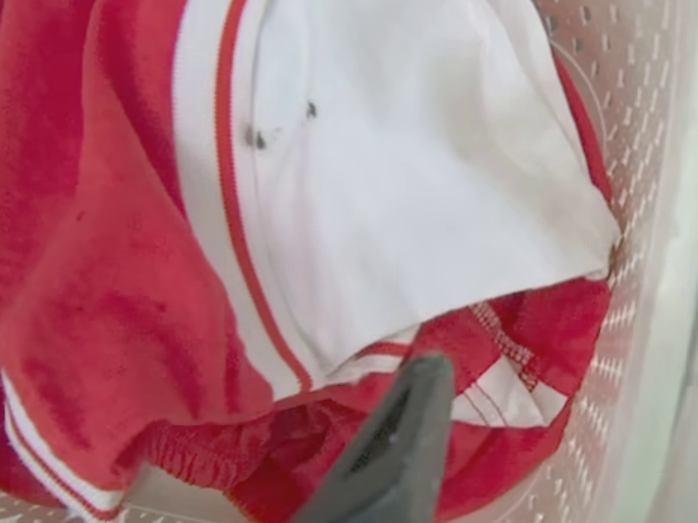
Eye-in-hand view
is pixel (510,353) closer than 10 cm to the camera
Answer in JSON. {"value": false}
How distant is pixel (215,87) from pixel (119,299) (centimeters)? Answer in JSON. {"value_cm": 6.2}
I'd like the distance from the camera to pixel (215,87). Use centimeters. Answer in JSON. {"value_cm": 22.4}
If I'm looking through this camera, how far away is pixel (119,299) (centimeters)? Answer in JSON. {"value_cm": 21.2}
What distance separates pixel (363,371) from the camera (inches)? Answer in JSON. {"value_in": 9.0}
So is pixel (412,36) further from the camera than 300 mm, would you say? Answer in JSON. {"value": false}
